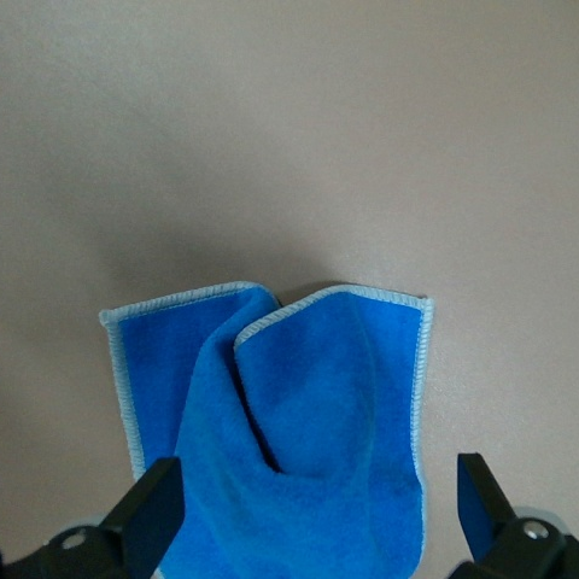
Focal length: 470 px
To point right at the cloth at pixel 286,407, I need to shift 18 millimetres left and 4 millimetres up.
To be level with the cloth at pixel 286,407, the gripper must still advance 43 millimetres.
